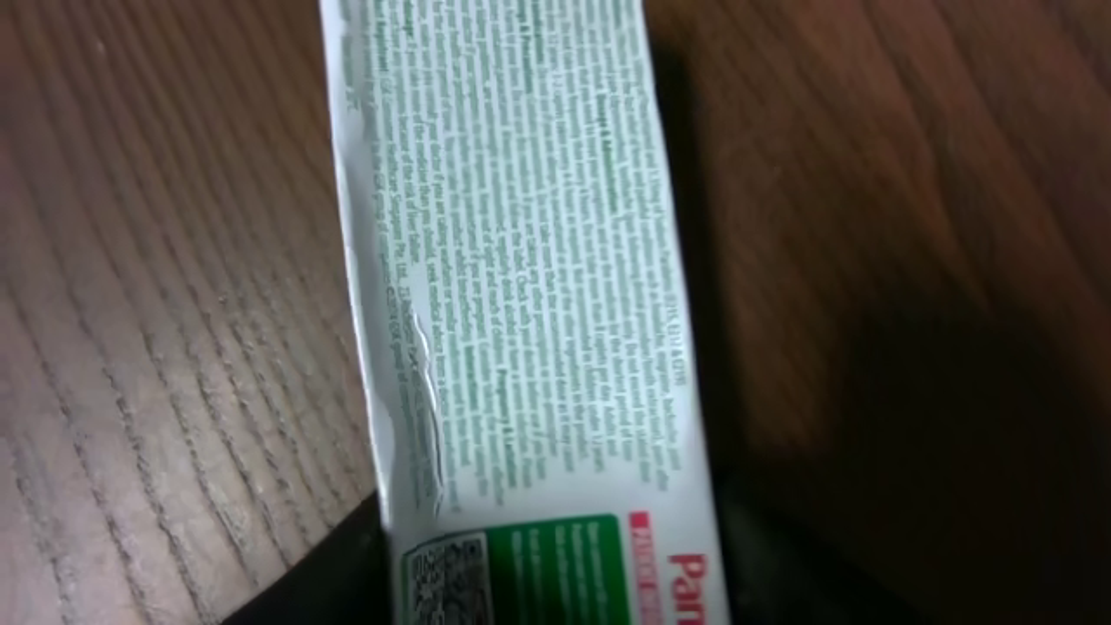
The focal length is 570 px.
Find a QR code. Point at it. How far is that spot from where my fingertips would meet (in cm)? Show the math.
Where the fingertips would meet: pixel (549, 517), depth ~ 9.5 cm
QR code: pixel (448, 575), depth ~ 7.5 cm
Forward = object depth - fingertip depth = 7.5 - 9.5 = -2.0 cm
Right of the fingertips ~ -1.3 cm
Down from the fingertips ~ 0.0 cm
Distance = sqrt(forward**2 + right**2 + down**2) = sqrt((-2.0)**2 + (-1.3)**2 + 0.0**2) = 2.4 cm
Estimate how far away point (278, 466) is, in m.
0.10
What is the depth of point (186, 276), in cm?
10.5
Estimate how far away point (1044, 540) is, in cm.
10.3
